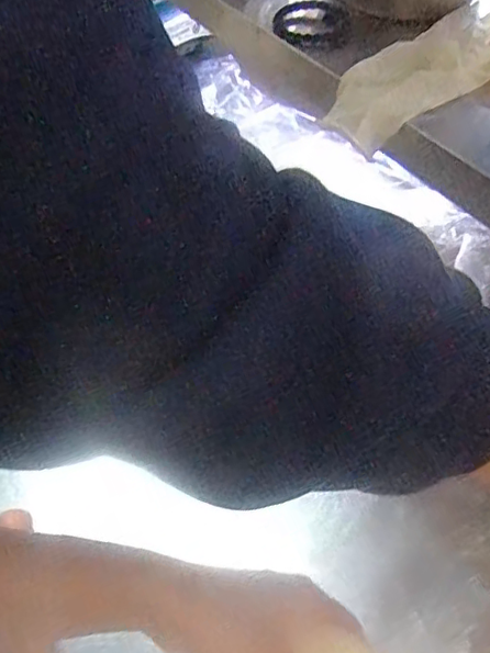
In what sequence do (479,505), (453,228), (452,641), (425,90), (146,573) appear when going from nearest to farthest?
(146,573) < (425,90) < (452,641) < (479,505) < (453,228)

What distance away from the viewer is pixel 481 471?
24.11 inches

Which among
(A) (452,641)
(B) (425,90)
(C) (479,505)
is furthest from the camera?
(C) (479,505)

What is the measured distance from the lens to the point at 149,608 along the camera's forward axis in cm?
35.6

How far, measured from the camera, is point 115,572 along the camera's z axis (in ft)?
1.156

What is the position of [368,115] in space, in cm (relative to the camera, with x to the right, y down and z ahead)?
(9.4, -16.0, 48.3)

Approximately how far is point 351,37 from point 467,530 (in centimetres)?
45.5

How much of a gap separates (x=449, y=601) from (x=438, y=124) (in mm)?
503

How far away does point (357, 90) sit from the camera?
497 millimetres

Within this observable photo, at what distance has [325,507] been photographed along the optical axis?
1.907 ft

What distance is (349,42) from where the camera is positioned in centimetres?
55.1

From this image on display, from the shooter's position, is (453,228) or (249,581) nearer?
(249,581)

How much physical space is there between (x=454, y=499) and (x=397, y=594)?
107 mm

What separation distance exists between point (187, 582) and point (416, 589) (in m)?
0.289

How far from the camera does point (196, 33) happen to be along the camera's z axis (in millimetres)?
991

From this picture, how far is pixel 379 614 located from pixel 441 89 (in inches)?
16.82

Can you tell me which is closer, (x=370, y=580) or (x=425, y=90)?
(x=425, y=90)

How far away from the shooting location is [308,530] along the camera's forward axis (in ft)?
1.863

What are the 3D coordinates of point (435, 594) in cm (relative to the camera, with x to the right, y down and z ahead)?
(16.5, 23.2, 55.6)

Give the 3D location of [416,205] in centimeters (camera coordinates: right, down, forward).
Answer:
(21.1, -14.8, 77.9)

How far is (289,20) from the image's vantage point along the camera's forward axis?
556 mm

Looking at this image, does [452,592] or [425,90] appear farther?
[452,592]

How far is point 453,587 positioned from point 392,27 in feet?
1.601
